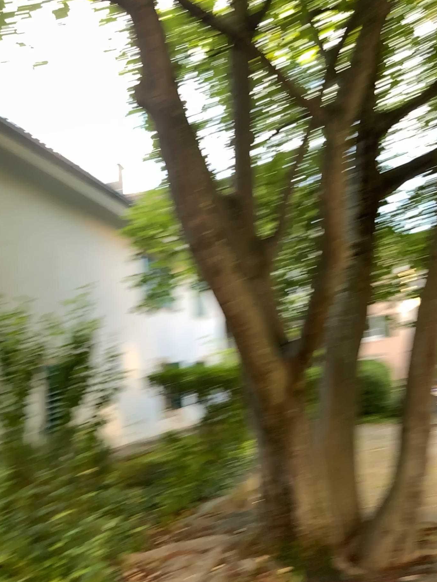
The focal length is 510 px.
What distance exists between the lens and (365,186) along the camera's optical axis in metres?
2.49

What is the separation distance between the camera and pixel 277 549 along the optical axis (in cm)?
343

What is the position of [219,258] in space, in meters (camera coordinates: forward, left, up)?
(2.63, -0.01, 0.17)

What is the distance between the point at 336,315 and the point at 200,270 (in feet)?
2.69

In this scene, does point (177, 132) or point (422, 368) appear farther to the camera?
point (422, 368)

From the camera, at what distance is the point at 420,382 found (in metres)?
3.38

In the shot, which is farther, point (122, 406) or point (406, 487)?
point (122, 406)

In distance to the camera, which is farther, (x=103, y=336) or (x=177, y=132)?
(x=103, y=336)

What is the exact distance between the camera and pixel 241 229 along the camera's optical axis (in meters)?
2.69

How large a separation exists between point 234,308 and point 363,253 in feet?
2.42

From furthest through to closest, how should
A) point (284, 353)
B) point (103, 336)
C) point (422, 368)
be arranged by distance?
1. point (103, 336)
2. point (422, 368)
3. point (284, 353)

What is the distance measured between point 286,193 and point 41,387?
250cm

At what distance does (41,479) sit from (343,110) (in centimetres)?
290

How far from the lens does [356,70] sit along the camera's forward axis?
7.54ft

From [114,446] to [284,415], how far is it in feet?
5.76

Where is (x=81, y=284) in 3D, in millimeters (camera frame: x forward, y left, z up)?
(4566, 1223, 57)

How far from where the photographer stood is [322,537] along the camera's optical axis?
11.1 ft

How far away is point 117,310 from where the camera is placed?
4.85m

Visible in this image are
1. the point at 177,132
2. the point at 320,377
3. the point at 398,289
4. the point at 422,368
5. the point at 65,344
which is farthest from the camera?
the point at 65,344

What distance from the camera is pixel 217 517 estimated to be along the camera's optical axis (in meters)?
4.26

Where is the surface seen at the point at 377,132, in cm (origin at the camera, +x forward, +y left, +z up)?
(240, -75, 75)

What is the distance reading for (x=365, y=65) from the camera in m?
2.28

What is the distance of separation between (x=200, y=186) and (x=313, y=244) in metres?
1.15
